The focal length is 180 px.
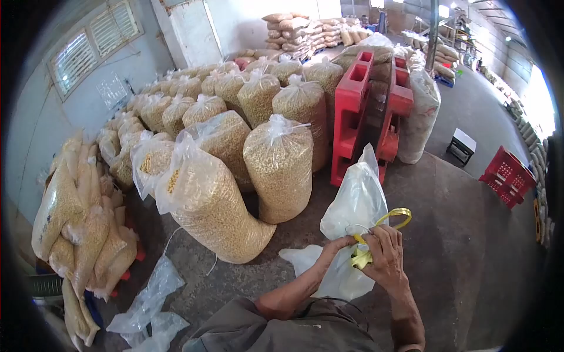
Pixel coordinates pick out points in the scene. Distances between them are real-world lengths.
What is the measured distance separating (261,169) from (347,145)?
2.108 feet

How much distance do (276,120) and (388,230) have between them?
869mm

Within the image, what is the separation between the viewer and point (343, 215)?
1.329 ft

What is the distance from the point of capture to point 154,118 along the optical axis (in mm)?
1912

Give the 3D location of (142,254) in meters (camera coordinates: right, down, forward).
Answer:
(-1.755, 0.970, 1.586)

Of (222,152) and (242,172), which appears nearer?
(222,152)

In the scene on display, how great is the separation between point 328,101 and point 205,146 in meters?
1.182

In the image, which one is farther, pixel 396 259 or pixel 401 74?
pixel 401 74

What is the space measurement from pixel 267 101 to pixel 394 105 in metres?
1.068

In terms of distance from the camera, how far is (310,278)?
0.365 m

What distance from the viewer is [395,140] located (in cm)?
116.5

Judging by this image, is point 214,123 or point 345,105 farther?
point 214,123

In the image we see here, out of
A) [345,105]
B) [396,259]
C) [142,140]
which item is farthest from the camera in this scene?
[142,140]

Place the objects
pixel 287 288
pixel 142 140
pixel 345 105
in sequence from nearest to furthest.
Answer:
pixel 287 288, pixel 345 105, pixel 142 140

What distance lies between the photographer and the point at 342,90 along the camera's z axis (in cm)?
91.2

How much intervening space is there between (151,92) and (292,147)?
11.476 ft

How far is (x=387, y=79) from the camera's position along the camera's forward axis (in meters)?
1.752

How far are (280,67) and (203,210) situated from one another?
5.465 ft

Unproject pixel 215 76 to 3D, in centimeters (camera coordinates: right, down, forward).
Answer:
(-84.9, -125.5, 190.2)

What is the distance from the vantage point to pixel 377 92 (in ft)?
6.025

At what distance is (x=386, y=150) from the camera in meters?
1.163

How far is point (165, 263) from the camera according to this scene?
1419mm

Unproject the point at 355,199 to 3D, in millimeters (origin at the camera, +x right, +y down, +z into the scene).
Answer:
(161, 51, 384)
